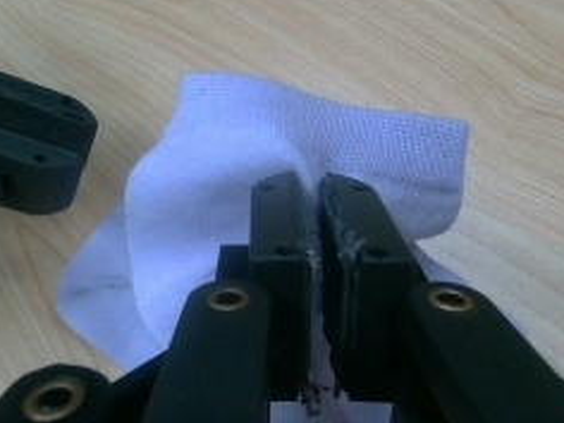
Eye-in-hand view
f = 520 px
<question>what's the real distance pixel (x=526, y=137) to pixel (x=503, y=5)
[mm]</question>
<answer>76 millimeters</answer>
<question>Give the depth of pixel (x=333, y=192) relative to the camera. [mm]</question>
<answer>95 millimeters</answer>
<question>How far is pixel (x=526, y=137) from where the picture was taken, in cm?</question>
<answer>20.1 centimeters</answer>
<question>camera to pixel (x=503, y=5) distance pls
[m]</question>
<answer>0.238 meters</answer>
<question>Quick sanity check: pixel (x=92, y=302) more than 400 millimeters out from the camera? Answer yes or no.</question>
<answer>No</answer>
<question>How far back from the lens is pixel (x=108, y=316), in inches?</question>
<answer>7.2 inches</answer>
